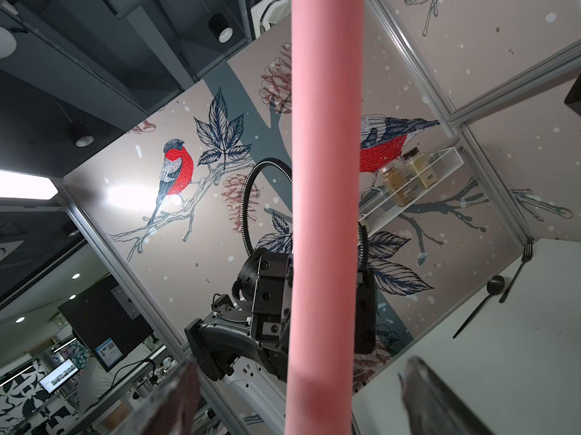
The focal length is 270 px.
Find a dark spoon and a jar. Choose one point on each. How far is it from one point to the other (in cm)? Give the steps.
Dark spoon: at (494, 286), depth ≈ 72.3 cm
Jar: at (395, 180), depth ≈ 73.6 cm
Difference across the image ≈ 37.0 cm
Depth difference = 73.6 − 72.3 = 1.3 cm
Distance = √(difference across the image² + depth difference²) = √(37.0² + 1.3²) = 37.0 cm
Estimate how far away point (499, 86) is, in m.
0.629
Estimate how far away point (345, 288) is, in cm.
8.2
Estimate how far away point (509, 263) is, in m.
0.860
